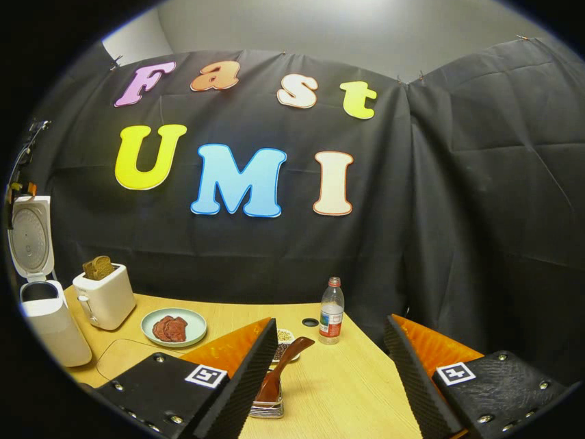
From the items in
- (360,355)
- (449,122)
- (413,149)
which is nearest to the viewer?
(360,355)

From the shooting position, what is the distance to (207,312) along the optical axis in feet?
2.173

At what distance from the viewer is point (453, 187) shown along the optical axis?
0.685 m

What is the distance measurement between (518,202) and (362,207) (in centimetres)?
63.8

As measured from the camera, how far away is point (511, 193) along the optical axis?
17.24 inches

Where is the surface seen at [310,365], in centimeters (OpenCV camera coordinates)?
(2.7, 39.9, 42.5)

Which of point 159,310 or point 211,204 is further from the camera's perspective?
point 211,204

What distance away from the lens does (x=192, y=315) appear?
0.592 metres

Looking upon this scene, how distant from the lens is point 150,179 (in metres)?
0.762

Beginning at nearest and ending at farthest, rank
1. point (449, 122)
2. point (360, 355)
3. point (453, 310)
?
point (360, 355)
point (453, 310)
point (449, 122)

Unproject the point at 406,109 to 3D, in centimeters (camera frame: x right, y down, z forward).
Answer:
(57.9, -69.2, 93.7)

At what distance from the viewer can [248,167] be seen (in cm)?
84.2

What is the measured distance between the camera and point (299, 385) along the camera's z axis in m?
0.348

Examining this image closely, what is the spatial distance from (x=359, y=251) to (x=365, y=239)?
6.4cm

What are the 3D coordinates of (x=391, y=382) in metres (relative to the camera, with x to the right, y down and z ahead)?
(0.199, 0.416, 0.326)

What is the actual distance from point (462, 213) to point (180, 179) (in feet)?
3.602

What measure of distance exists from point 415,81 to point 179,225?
1.523 metres

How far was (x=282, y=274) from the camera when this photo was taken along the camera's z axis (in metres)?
0.863

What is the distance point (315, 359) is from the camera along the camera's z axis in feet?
1.476

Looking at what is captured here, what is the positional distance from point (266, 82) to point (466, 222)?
43.50 inches

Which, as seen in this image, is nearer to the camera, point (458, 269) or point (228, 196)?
point (458, 269)

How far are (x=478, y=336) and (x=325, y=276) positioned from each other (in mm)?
683

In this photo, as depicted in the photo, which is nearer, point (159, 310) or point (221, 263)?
point (159, 310)
